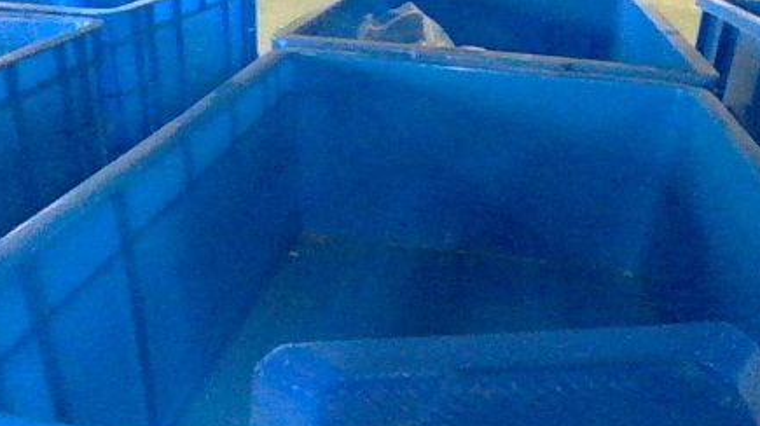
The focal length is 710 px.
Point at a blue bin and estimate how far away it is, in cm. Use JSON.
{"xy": [638, 35], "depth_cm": 77.3}
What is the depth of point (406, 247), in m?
0.588
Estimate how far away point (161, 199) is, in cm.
34.0
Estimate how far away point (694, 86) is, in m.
0.508
